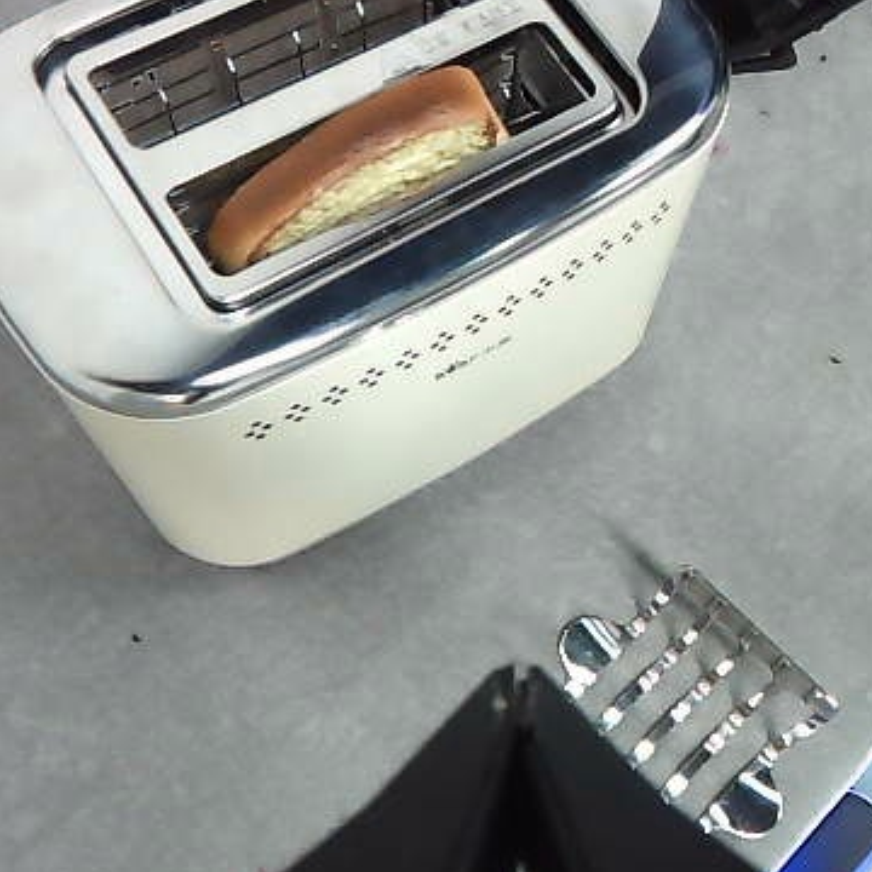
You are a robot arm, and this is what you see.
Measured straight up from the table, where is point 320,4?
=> It's 164 millimetres up.
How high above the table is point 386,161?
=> Its height is 194 millimetres.
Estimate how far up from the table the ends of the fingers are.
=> The tips are 343 millimetres up.
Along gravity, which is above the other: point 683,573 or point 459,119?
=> It's point 459,119.
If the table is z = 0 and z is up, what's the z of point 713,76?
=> It's 180 millimetres up.
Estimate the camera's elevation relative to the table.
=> The camera is at 468 millimetres.
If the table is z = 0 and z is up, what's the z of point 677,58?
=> It's 180 millimetres up.
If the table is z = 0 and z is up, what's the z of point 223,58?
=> Its height is 160 millimetres.
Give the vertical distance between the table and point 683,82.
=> It's 180 millimetres up.
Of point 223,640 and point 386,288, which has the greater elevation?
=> Point 386,288 is higher.
